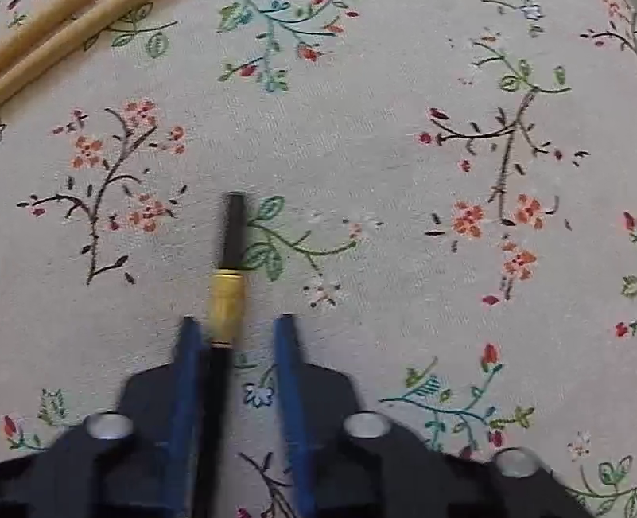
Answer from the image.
**Depth to the spot at <444, 31>, please.
A) 14.6 centimetres
B) 26.8 centimetres**
A

**Depth to the spot at <289, 394>, please.
A) 9.6 centimetres
B) 15.7 centimetres**
A

**Depth to the spot at <262, 500>, please.
A) 12.0 centimetres
B) 19.0 centimetres**
A

